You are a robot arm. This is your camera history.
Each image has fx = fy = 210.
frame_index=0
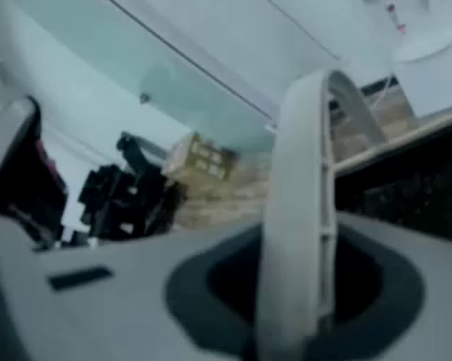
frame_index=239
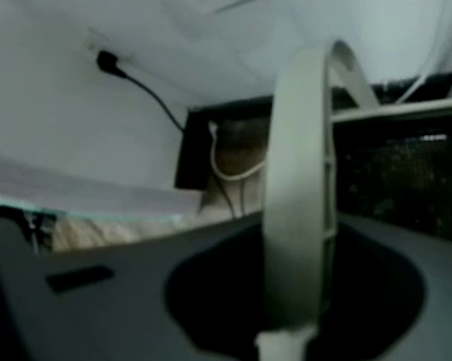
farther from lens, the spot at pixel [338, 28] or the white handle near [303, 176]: the spot at pixel [338, 28]
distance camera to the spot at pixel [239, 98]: 42 cm
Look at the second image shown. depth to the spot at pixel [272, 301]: 9 cm
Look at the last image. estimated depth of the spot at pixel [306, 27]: 18 cm
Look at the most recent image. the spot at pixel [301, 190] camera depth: 8 cm
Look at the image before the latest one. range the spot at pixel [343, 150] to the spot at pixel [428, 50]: 74 cm
